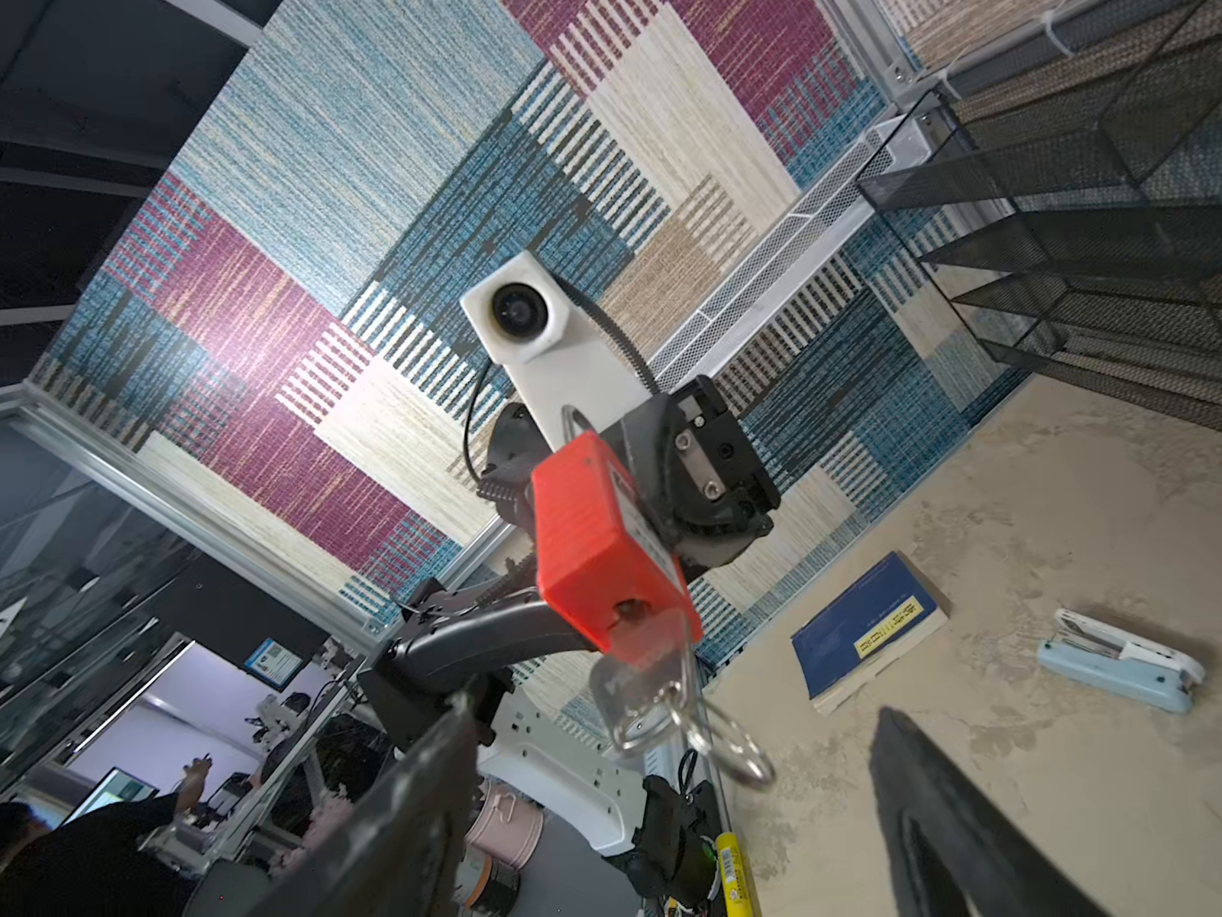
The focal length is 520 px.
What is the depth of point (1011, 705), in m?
0.48
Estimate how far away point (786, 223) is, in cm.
65.7
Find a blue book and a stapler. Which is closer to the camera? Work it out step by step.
Blue book: pixel (884, 616), depth ≈ 63.4 cm
Stapler: pixel (1093, 651), depth ≈ 44.0 cm
Depths: 44.0 < 63.4
Closer to the camera: stapler
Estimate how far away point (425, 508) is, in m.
0.75
